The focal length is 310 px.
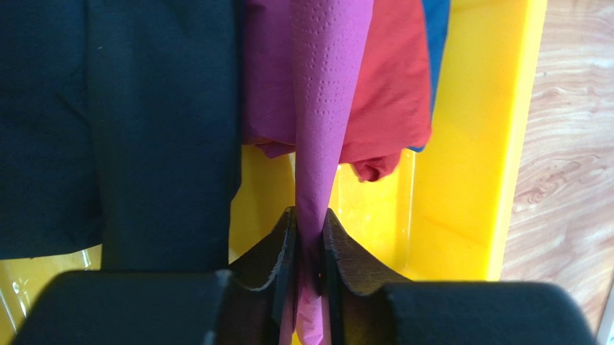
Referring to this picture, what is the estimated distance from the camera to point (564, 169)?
300mm

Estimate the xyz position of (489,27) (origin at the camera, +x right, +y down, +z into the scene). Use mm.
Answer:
(85, -71, 148)

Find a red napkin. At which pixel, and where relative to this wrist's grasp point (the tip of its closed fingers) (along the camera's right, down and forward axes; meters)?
(389, 86), offset (0.034, -0.056, -0.018)

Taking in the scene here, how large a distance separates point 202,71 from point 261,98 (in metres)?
0.028

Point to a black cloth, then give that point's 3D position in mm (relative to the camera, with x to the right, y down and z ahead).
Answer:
[115, 122], at (-64, -17, 102)

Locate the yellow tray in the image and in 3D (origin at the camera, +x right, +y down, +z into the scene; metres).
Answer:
[461, 216], at (0.087, 0.024, 0.180)

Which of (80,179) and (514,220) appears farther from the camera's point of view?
(514,220)

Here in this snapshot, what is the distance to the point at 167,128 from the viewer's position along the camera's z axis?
4.15 inches

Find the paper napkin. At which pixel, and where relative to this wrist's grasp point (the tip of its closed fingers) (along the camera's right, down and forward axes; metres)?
(328, 108), offset (0.006, -0.038, -0.061)

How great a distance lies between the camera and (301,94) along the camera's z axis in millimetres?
88

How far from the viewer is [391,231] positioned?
216 millimetres

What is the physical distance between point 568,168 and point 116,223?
37.7 cm

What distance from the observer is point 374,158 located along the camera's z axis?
0.444 feet

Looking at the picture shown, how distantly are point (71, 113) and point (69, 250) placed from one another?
0.051 meters

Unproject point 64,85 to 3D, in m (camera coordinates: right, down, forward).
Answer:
(-0.080, -0.030, 0.100)

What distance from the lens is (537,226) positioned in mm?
306

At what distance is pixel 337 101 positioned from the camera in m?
0.088

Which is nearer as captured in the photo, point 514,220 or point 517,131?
point 517,131

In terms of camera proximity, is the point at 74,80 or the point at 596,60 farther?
the point at 596,60

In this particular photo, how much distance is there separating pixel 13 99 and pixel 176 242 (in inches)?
2.66

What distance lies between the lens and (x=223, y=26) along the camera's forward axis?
0.111 metres
